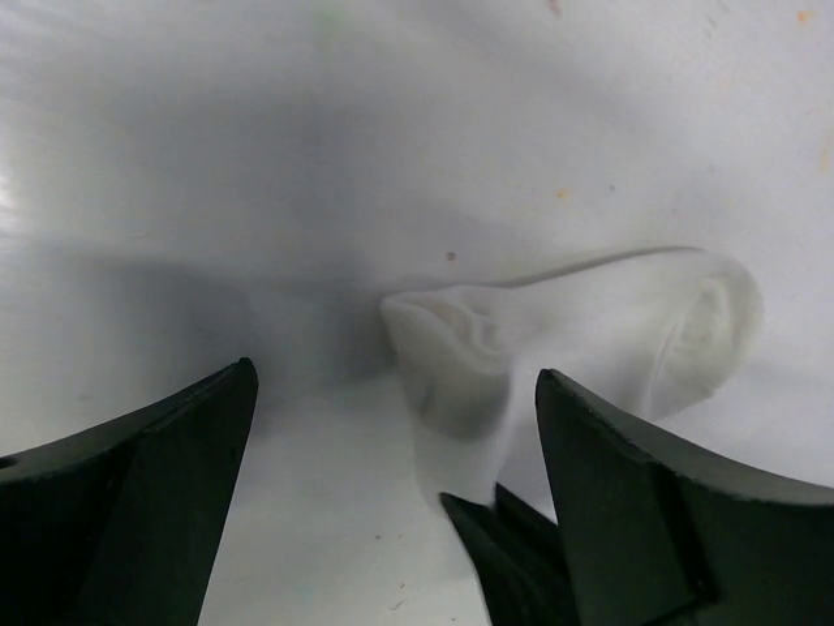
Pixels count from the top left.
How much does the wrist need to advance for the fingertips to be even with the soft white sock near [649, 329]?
6.0 centimeters

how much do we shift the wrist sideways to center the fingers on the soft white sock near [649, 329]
right: 11.0 centimeters

